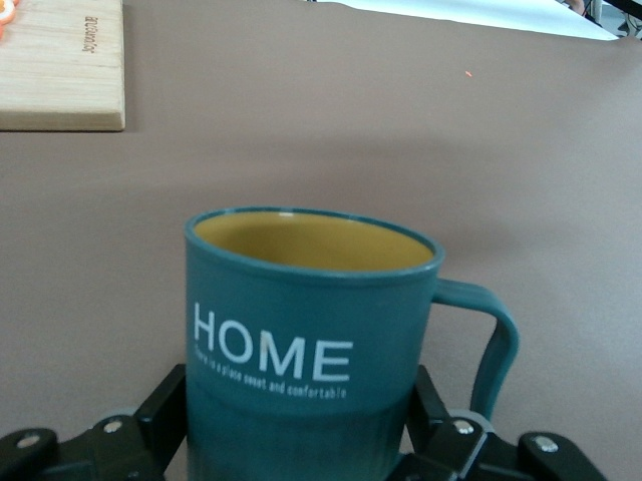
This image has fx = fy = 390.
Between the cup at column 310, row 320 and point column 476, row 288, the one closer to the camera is the cup at column 310, row 320.
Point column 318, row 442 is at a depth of 10.8 cm.
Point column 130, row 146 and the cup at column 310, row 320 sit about 24.0 cm from each other.
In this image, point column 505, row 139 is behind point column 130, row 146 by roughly 13.6 cm.
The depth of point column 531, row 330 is 24.6 cm.
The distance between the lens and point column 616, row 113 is 54.2 cm.
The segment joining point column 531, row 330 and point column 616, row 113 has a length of 47.2 cm.
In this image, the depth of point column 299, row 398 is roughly 10.3 cm.
